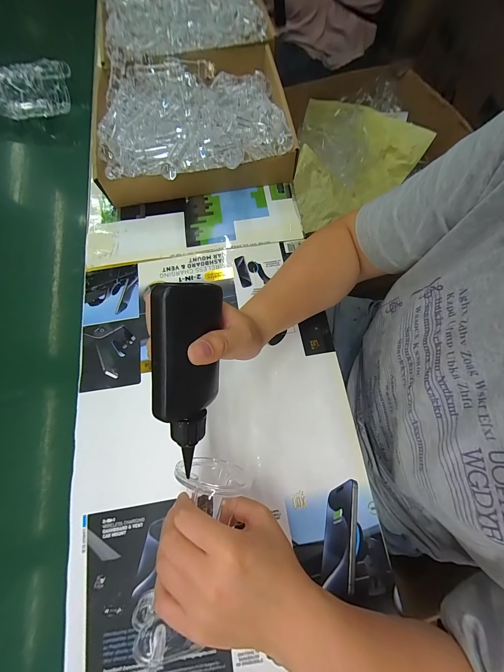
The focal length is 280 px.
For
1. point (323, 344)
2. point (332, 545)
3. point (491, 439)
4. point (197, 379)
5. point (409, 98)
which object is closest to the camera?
point (197, 379)

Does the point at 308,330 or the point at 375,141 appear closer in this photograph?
the point at 308,330

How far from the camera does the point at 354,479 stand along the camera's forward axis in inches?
12.43

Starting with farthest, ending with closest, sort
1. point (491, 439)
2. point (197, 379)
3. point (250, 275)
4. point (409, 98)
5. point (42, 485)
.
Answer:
point (42, 485)
point (409, 98)
point (250, 275)
point (491, 439)
point (197, 379)

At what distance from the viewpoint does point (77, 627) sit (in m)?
0.275

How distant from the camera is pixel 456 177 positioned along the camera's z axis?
239mm

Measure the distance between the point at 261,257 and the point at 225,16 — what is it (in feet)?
1.622

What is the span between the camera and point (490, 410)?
8.60 inches

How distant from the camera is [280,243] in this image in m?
0.423

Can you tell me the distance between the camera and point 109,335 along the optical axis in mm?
381

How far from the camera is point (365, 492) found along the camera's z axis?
31.2 cm

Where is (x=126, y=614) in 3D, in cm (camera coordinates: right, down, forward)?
(-12.7, 28.3, 28.1)

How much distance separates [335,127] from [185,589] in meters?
0.908

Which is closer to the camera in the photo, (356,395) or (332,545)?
(332,545)

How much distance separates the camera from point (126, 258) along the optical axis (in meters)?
0.419

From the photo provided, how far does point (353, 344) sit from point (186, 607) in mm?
421

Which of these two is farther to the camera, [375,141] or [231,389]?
[375,141]

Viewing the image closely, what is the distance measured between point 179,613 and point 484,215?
0.376m

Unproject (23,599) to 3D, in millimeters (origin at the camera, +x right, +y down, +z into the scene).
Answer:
(-508, 587, 617)

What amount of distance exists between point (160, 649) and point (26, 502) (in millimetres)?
816

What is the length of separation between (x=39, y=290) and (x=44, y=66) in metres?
0.555

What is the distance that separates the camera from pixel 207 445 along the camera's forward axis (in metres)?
0.324

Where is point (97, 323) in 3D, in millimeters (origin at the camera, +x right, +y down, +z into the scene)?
(-216, -17, 386)
